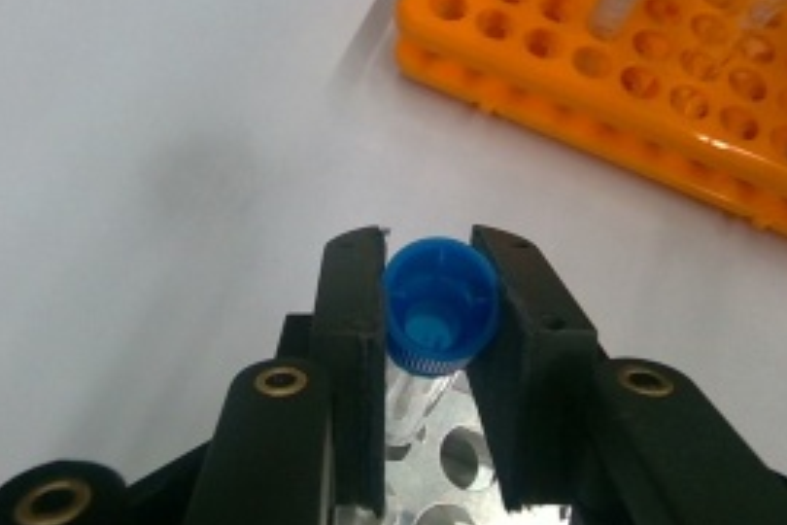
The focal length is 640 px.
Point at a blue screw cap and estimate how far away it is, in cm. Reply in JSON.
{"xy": [441, 313], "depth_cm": 9.2}
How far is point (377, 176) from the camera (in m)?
0.298
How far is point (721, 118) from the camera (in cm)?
27.4
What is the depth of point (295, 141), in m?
0.302
